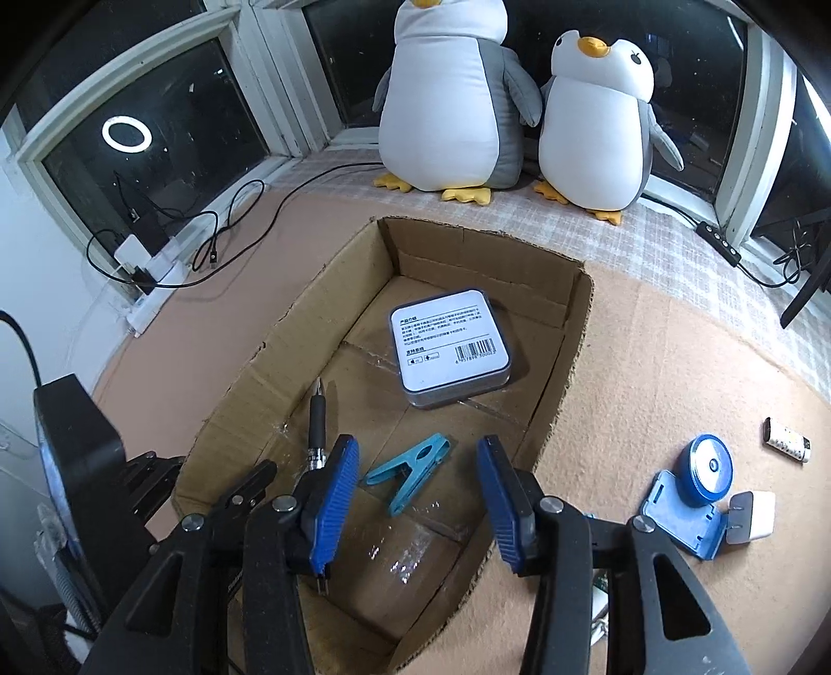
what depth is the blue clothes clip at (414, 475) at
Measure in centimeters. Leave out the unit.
17.5
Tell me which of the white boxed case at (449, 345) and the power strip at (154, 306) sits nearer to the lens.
white boxed case
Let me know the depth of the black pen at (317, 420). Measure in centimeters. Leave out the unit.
20.4
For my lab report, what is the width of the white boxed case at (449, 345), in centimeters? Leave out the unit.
6.8
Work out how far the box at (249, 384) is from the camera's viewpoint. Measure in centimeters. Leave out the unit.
18.7
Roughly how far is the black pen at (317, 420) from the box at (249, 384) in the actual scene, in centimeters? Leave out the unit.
5.2
